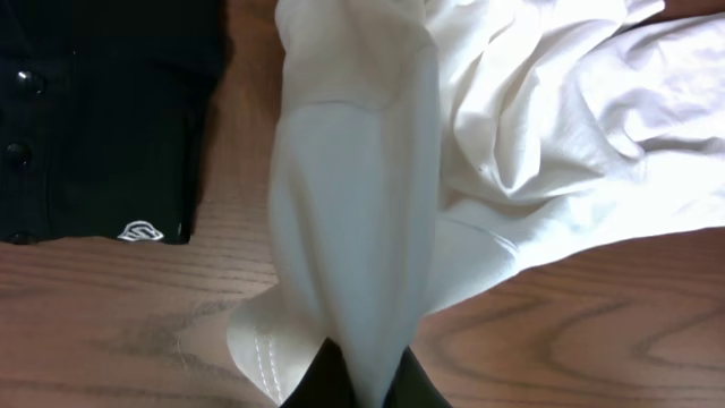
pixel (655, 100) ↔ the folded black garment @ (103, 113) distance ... 40.3 cm
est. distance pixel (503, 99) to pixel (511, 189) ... 7.0 cm
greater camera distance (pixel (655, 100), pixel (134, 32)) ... pixel (655, 100)
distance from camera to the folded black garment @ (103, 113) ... 19.0 cm
